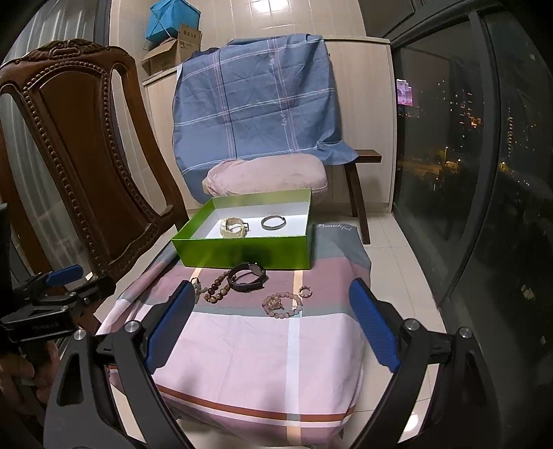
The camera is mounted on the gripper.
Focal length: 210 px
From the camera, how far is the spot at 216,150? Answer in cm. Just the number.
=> 111.1
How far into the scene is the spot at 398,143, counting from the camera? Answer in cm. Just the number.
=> 107.5
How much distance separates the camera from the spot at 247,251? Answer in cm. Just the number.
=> 38.9
